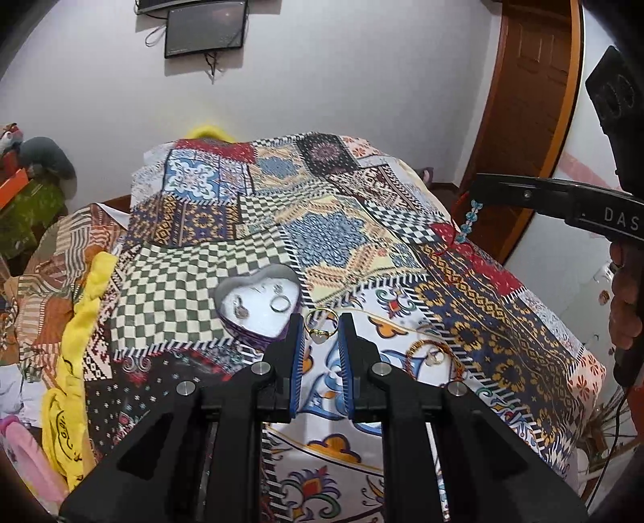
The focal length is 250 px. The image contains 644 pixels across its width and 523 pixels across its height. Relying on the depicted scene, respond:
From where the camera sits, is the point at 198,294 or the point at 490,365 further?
the point at 198,294

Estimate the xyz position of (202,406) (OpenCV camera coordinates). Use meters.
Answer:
(-0.038, 0.046, 0.062)

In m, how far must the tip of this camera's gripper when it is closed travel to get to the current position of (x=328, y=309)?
0.14

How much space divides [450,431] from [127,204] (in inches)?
37.41

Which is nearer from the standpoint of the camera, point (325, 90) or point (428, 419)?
point (428, 419)

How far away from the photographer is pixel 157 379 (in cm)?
19.5

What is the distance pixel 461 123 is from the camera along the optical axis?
162.1 cm

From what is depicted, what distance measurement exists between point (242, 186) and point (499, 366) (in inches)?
22.73

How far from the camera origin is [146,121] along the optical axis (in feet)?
2.98

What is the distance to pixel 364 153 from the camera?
2.331ft

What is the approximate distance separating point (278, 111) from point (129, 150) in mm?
884

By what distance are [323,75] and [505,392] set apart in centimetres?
151.1

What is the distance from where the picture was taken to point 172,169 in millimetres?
439

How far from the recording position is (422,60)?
1.16 metres

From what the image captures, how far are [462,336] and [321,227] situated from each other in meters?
0.27

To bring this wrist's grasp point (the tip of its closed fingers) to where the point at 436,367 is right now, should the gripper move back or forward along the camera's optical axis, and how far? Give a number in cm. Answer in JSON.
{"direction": "forward", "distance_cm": 6.6}

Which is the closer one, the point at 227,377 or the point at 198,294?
the point at 227,377

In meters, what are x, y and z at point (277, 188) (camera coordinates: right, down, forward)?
(-0.108, -0.169, 0.566)

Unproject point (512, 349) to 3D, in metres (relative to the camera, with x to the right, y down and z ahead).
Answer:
(0.203, 0.096, 0.193)

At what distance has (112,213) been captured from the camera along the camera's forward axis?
2.028 feet

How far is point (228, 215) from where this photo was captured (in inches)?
17.94

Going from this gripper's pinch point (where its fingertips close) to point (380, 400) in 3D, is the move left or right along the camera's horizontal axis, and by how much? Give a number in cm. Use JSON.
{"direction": "right", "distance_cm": 1.8}

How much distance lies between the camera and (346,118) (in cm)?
135.4

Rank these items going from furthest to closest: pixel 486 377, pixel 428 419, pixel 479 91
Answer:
pixel 479 91
pixel 486 377
pixel 428 419

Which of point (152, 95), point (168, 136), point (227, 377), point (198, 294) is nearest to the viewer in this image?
point (227, 377)

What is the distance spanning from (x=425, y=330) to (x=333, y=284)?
0.13 meters

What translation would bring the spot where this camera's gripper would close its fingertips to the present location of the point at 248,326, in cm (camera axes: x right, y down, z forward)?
(-7.6, 3.5, 11.1)
